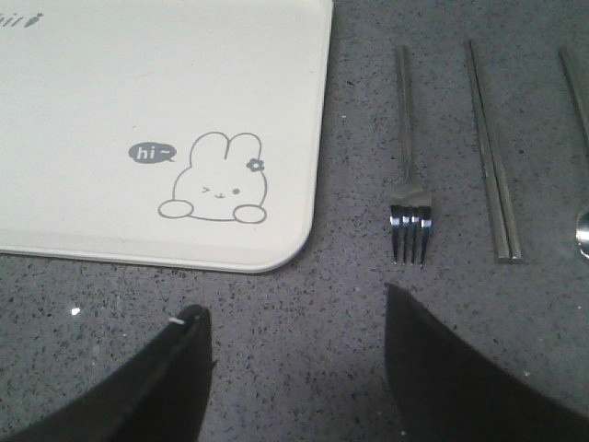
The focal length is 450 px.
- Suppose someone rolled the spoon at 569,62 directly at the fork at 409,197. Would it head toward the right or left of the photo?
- Left
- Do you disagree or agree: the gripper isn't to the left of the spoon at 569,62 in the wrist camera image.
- Disagree
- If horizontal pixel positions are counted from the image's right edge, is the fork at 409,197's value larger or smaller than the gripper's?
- Smaller
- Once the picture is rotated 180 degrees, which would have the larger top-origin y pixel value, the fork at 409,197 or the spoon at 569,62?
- The spoon
